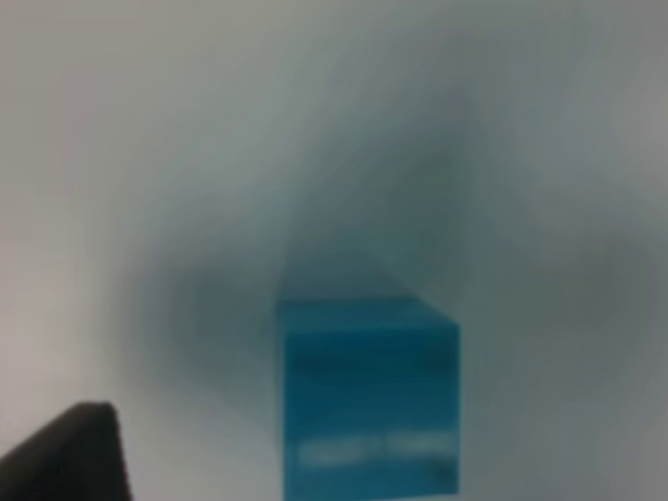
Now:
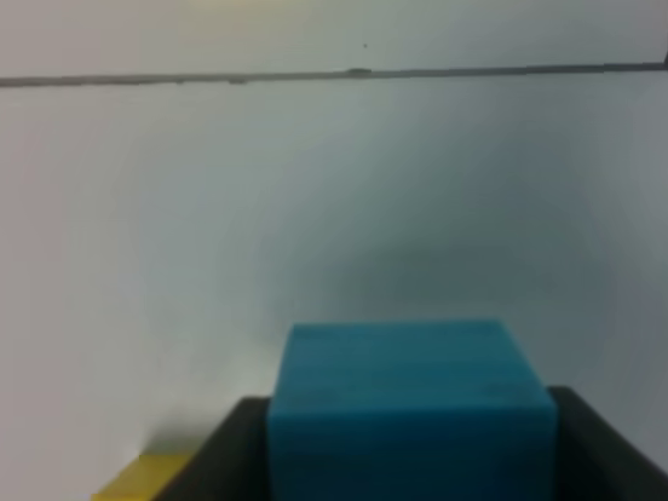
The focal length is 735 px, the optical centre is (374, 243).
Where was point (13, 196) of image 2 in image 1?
out of view
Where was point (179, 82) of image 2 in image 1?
out of view
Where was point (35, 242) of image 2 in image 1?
out of view
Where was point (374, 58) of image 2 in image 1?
out of view
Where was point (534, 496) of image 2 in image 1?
moved
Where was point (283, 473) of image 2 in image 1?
moved
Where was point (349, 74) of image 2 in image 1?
out of view
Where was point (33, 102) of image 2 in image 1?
out of view
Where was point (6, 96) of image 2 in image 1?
out of view
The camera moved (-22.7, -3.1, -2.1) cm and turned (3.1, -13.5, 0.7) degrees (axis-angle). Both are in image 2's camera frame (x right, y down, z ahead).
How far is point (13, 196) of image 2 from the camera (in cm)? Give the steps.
In image 1: out of view, so can't triangulate
Estimated depth ≈ 23.1 cm
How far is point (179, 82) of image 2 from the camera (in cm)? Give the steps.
In image 1: out of view, so can't triangulate
Estimated depth ≈ 22.9 cm
